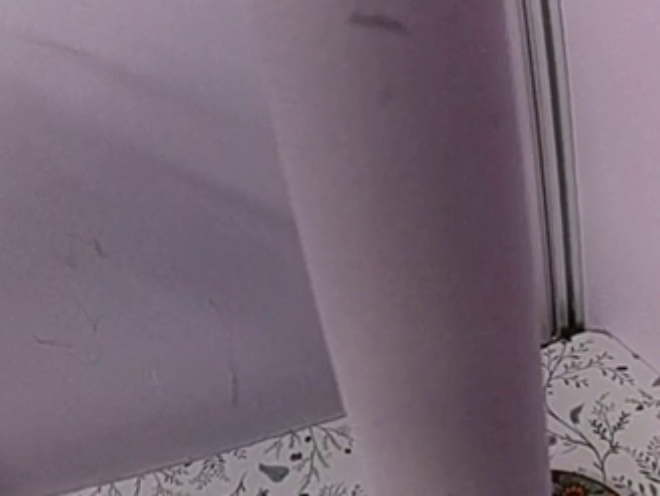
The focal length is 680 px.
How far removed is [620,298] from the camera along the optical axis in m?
0.609

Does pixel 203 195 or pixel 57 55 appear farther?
pixel 203 195

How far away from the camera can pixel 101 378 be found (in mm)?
642

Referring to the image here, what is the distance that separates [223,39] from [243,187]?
13.1 cm

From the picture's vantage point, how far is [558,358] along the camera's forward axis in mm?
632

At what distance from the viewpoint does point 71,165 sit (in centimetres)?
56.6

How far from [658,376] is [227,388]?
0.415 m

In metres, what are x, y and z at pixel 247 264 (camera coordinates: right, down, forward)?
(-0.076, 0.015, 0.630)

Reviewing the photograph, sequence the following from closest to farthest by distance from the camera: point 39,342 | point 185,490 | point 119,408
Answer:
point 185,490
point 39,342
point 119,408

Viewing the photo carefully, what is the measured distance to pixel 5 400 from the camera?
63.0 cm

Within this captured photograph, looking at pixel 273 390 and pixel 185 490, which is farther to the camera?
pixel 273 390

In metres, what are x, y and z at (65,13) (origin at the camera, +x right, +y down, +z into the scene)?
(-0.225, -0.190, 0.519)

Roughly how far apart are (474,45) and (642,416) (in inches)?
22.09

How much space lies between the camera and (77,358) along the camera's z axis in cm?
62.9

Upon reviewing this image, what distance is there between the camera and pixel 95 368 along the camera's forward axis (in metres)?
0.637

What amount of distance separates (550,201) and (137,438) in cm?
48.4

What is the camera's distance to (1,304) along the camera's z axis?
1.953ft

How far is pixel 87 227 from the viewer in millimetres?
588

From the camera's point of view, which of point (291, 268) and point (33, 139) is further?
point (291, 268)

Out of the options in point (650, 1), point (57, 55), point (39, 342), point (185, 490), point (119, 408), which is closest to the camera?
point (650, 1)

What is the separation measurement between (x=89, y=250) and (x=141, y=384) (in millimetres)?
146

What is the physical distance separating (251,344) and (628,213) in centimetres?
37.3

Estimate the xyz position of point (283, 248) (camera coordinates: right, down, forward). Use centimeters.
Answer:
(-4.3, 0.0, 63.2)
